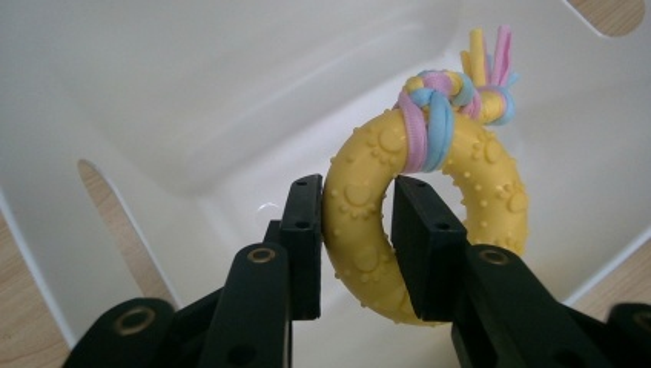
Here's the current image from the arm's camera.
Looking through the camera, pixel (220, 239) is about 8.7 inches away.
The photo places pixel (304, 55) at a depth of 9.4 inches.
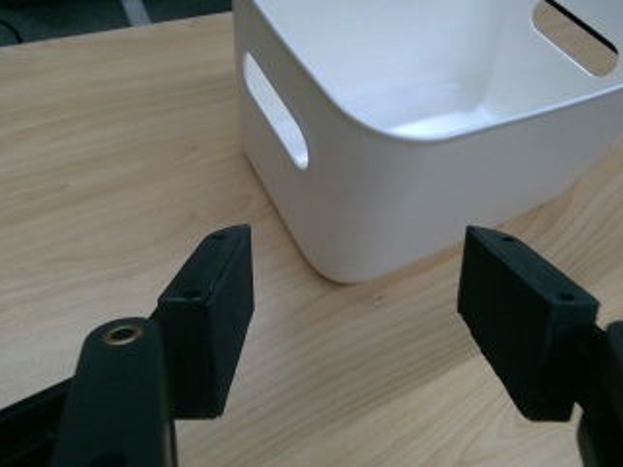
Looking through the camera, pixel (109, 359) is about 2.5 inches away.
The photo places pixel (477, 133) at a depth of 6.8 inches.
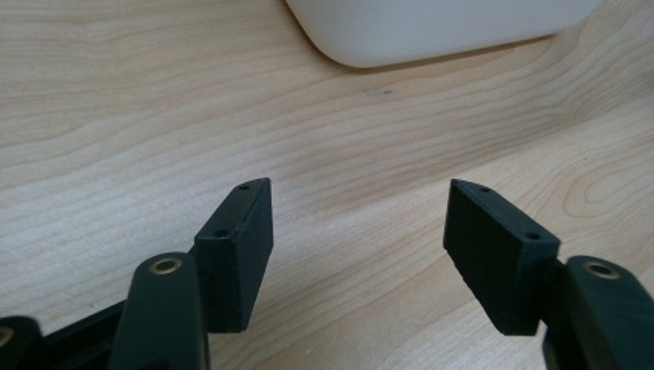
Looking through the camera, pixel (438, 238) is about 6.4 inches away.
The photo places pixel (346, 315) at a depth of 5.4 inches.
